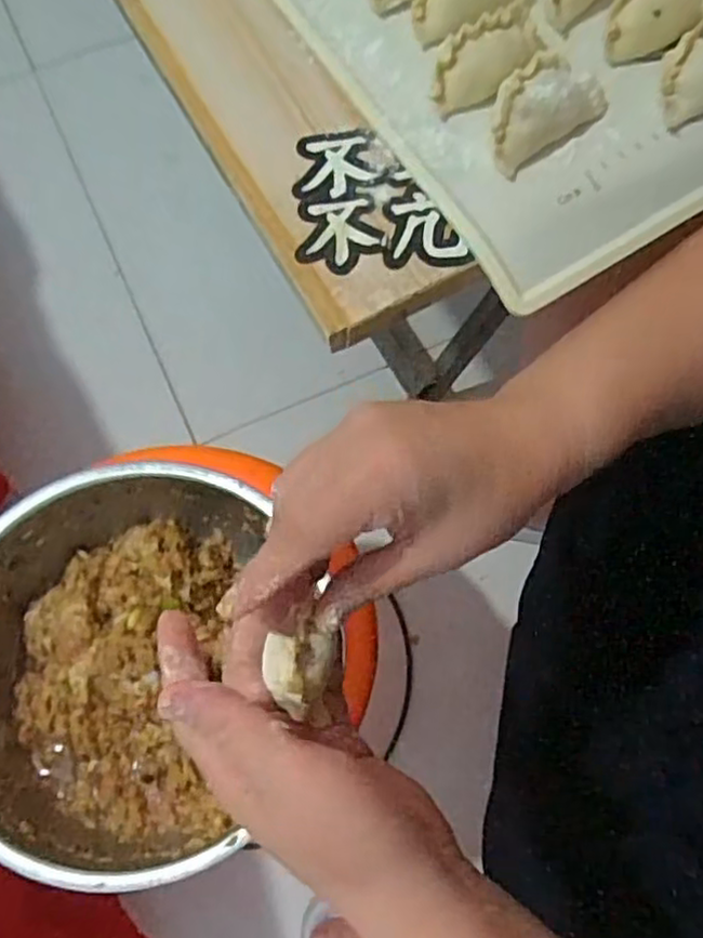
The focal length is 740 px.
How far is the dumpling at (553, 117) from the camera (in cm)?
31.8
